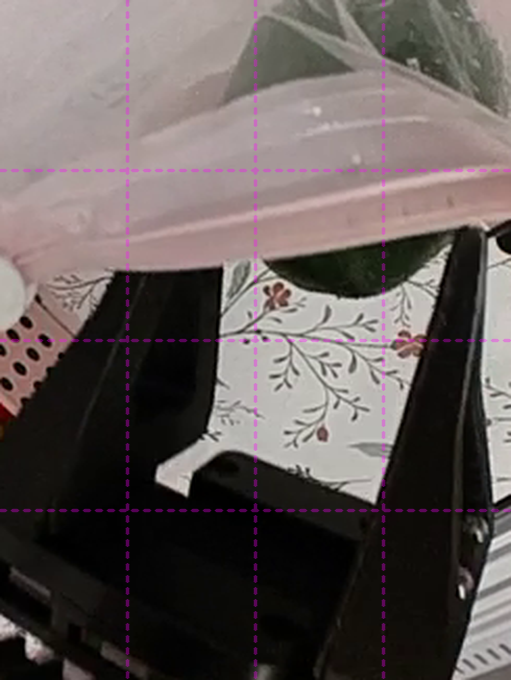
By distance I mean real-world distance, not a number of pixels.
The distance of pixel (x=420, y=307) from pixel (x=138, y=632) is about 26.0 cm.
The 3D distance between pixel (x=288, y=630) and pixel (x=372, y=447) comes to 29.0 cm.
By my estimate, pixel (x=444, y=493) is 11.0 cm from the camera.
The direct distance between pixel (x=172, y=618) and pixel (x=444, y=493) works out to 5.2 cm.
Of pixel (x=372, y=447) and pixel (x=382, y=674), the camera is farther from pixel (x=372, y=447).
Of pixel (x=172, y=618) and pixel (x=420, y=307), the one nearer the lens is pixel (x=172, y=618).
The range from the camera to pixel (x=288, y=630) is 12.3 cm.
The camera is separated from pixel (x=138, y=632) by 12.5 cm.
